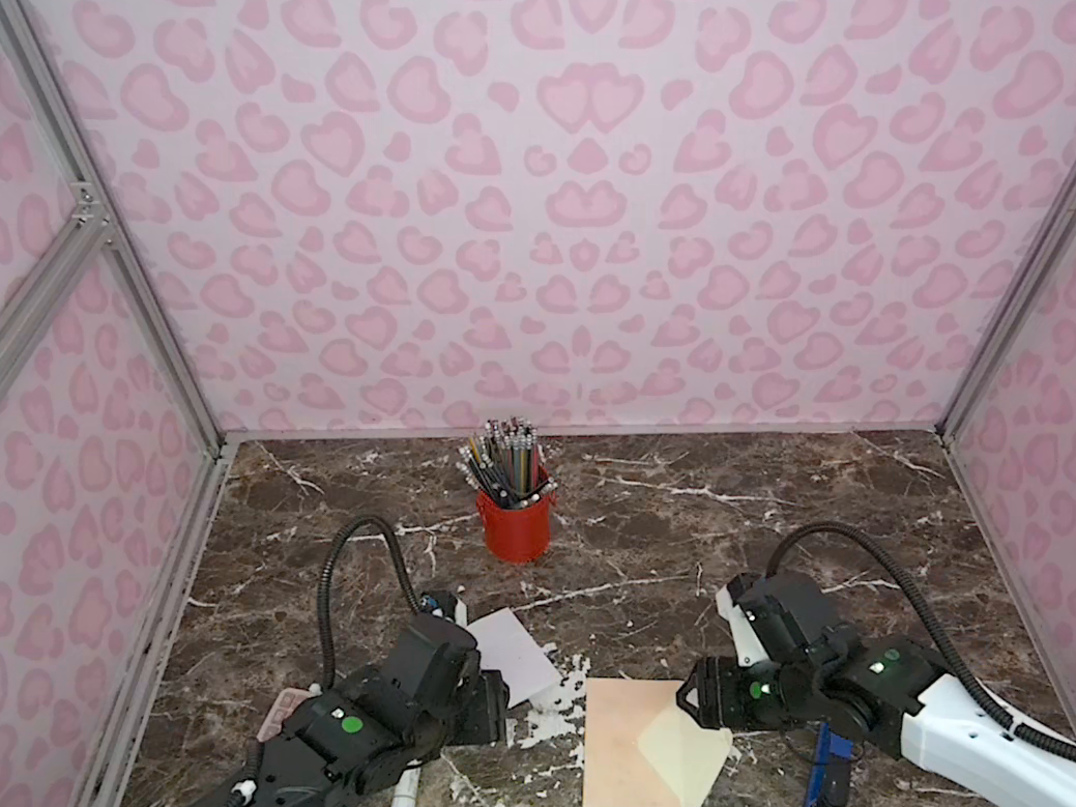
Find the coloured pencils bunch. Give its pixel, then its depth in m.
(505, 458), 0.992 m
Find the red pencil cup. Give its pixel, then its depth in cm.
(520, 536), 105.2 cm
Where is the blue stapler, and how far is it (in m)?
(812, 787), 0.871 m
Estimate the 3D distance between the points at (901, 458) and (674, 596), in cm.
45.3
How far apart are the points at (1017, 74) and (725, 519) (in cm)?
62.6
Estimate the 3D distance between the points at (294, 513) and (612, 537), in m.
0.47
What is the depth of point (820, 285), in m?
1.07
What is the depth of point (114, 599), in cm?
102.4
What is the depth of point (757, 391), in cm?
122.6
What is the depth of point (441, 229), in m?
1.01
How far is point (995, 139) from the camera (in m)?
0.92
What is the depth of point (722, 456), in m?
1.20
